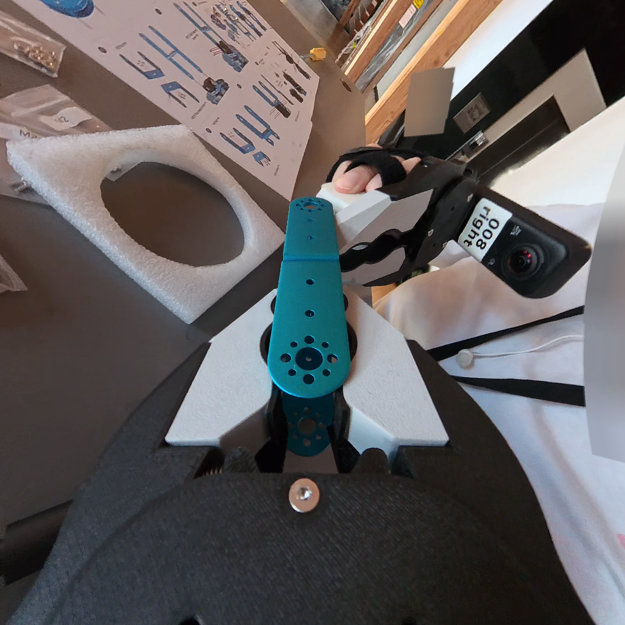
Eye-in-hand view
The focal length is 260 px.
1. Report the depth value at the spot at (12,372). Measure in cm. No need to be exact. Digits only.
11
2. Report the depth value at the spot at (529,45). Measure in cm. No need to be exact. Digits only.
342
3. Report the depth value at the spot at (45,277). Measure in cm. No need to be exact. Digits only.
12
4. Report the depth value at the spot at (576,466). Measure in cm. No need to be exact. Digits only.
17
